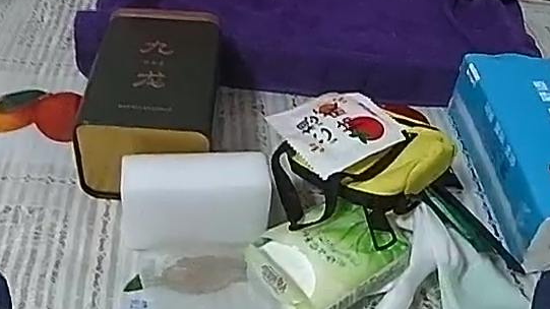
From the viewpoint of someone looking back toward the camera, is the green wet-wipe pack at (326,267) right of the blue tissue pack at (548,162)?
Yes
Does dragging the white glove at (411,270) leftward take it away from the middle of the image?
No
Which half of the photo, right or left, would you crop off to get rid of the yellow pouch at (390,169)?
Right
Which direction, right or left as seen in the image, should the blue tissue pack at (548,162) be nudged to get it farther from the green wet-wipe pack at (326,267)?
Right
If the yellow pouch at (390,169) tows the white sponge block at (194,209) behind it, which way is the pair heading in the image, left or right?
Right
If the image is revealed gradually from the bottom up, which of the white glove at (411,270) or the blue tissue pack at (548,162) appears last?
The blue tissue pack
